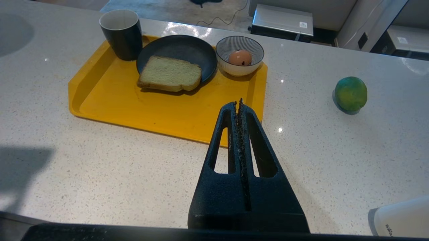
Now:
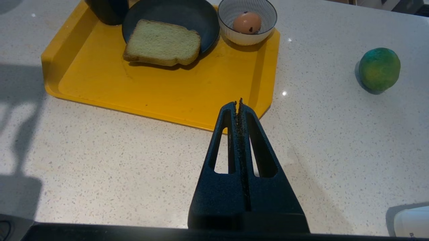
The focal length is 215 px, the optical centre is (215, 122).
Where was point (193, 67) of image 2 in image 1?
[195, 93]
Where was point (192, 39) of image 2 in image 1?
[194, 71]
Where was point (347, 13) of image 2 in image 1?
[323, 52]
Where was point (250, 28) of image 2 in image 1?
[243, 62]
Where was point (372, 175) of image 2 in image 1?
[353, 182]
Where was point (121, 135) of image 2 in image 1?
[132, 148]
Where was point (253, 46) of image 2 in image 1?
[245, 76]
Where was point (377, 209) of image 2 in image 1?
[360, 211]
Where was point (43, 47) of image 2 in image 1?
[68, 77]
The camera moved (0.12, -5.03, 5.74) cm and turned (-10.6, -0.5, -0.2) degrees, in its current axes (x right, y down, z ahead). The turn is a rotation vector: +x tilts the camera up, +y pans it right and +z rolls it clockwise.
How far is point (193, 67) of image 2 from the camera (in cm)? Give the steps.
Match in image 1: (195, 93)
Lens distortion: small
Corrected for the turn = (195, 93) rotated by (10.6, 0.5, 0.2) degrees = (196, 51)
Shift in y = 51 - 67 = -16 px
Pixels from centre = 51 - 122 = -71 px
Depth = (focal length * move down - pixels from centre * move ahead) / shift = (215 * (-5.03) - (-71) * 5.74) / (-16) = (-1081.45 - (-407.54)) / (-16) = -673.91 / (-16) = 42.1 cm
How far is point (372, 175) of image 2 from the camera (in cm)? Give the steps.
Match in image 1: (353, 182)
Lens distortion: small
Corrected for the turn = (353, 182) rotated by (10.6, 0.5, 0.2) degrees = (351, 141)
Shift in y = 141 - 175 = -34 px
Pixels from centre = 141 - 122 = 19 px
Depth = (focal length * move down - pixels from centre * move ahead) / shift = (215 * (-5.03) - 19 * 5.74) / (-34) = (-1081.45 - 109.06) / (-34) = -1190.51 / (-34) = 35.0 cm
